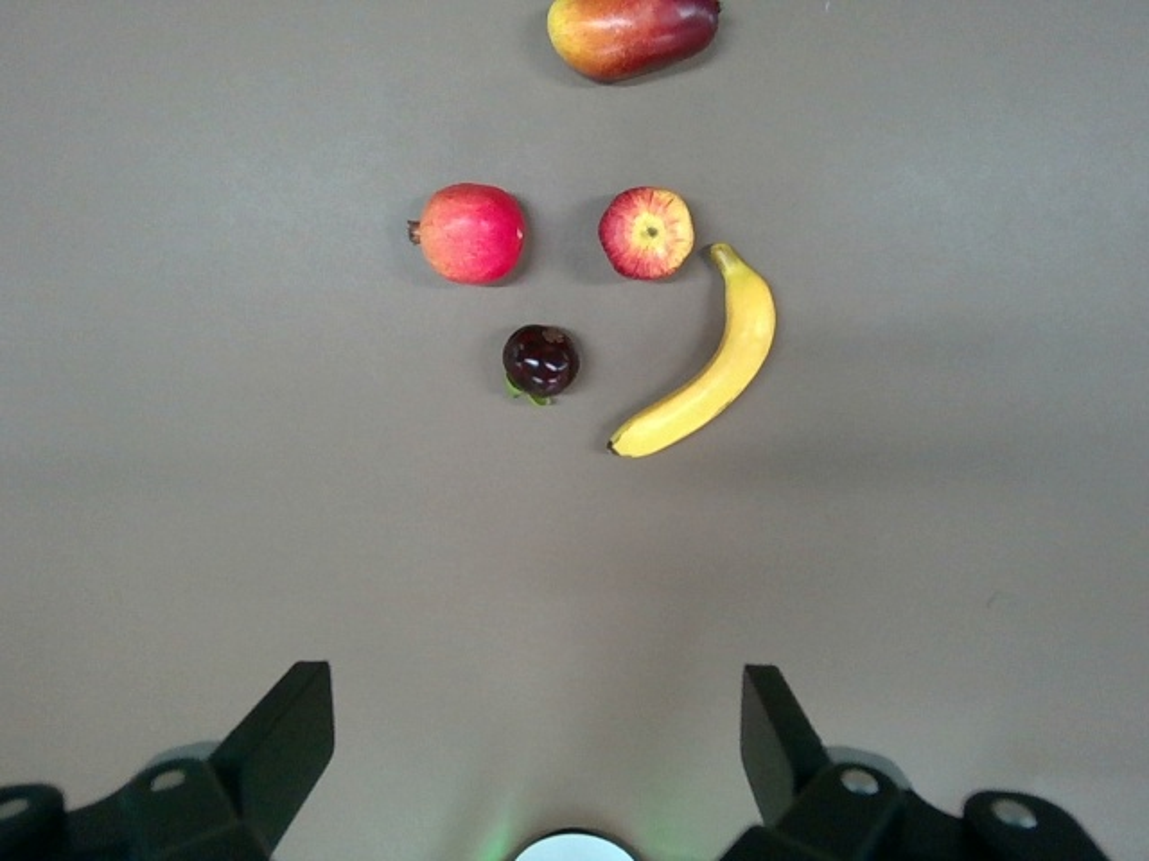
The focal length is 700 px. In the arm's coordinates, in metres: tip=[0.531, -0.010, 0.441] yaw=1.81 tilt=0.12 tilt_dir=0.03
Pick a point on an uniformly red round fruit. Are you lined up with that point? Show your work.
Uniformly red round fruit: pixel (469, 232)
Going straight down, the gripper lands at: (580, 402)
Offset right in the image ~ -0.076 m
Offset up in the image ~ 0.139 m
Image right, in the arm's axes = (cos(yaw), sin(yaw)) = (cos(1.81), sin(1.81)) = (-0.237, 0.972)
Image up, in the arm's axes = (-sin(yaw), cos(yaw)) = (-0.972, -0.237)
Move = offset right * image right + offset up * image up = -0.076 * (-0.237, 0.972) + 0.139 * (-0.972, -0.237) = (-0.117, -0.107) m
New position = tip + move = (0.531, -0.010) + (-0.117, -0.107) = (0.414, -0.117) m
Distance to move = sqrt((-0.117)**2 + (-0.107)**2) = 0.159 m
Lined up (within 0.02 m)? 0.159 >= 0.02, so no
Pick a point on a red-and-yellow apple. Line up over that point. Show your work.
Red-and-yellow apple: pixel (643, 228)
Going straight down, the gripper lands at: (580, 402)
Offset right in the image ~ 0.050 m
Offset up in the image ~ 0.139 m
Image right, in the arm's axes = (cos(yaw), sin(yaw)) = (cos(1.81), sin(1.81)) = (-0.237, 0.972)
Image up, in the arm's axes = (-sin(yaw), cos(yaw)) = (-0.972, -0.237)
Move = offset right * image right + offset up * image up = 0.050 * (-0.237, 0.972) + 0.139 * (-0.972, -0.237) = (-0.147, 0.016) m
New position = tip + move = (0.531, -0.010) + (-0.147, 0.016) = (0.384, 0.006) m
Distance to move = sqrt((-0.147)**2 + 0.016**2) = 0.148 m
Lined up before the move (within 0.02 m)? 0.148 >= 0.02, so no
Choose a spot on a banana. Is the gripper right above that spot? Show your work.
Banana: pixel (692, 404)
Going straight down, the gripper lands at: (580, 402)
Offset right in the image ~ 0.091 m
Offset up in the image ~ 0.003 m
Image right, in the arm's axes = (cos(yaw), sin(yaw)) = (cos(1.81), sin(1.81)) = (-0.237, 0.972)
Image up, in the arm's axes = (-sin(yaw), cos(yaw)) = (-0.972, -0.237)
Move = offset right * image right + offset up * image up = 0.091 * (-0.237, 0.972) + 0.003 * (-0.972, -0.237) = (-0.024, 0.088) m
New position = tip + move = (0.531, -0.010) + (-0.024, 0.088) = (0.507, 0.078) m
Distance to move = sqrt((-0.024)**2 + 0.088**2) = 0.091 m
Lined up (within 0.02 m)? 0.091 >= 0.02, so no
